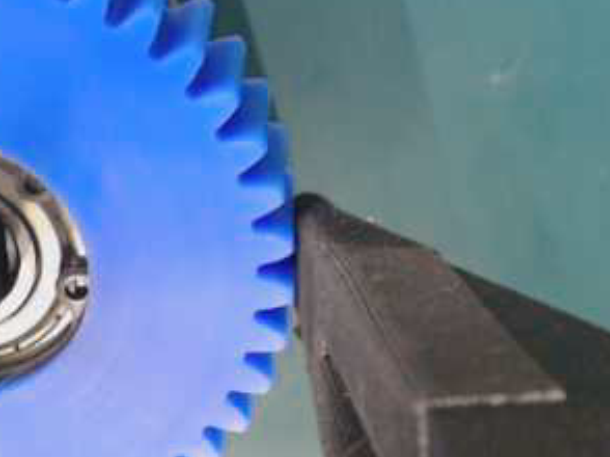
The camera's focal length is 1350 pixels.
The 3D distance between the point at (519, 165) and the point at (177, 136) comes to 0.13 m.
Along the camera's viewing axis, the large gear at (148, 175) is 0.15 m out.
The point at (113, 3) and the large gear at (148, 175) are 0.02 m apart.
